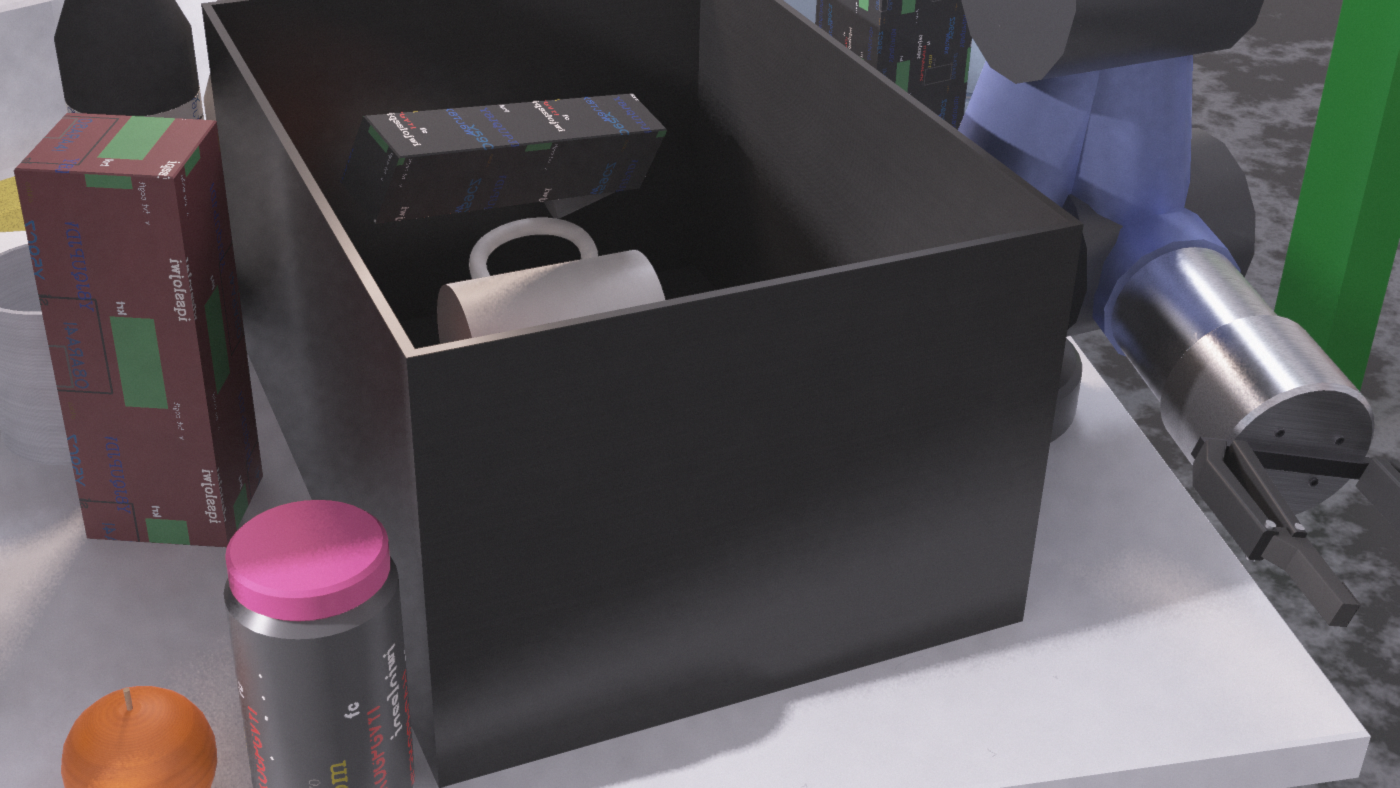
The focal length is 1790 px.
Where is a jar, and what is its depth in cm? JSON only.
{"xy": [319, 649], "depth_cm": 69.5}
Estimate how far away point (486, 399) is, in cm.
69.1
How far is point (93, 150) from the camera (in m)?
0.834
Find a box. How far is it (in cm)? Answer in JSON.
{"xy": [144, 325], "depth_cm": 85.6}
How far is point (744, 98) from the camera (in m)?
1.062
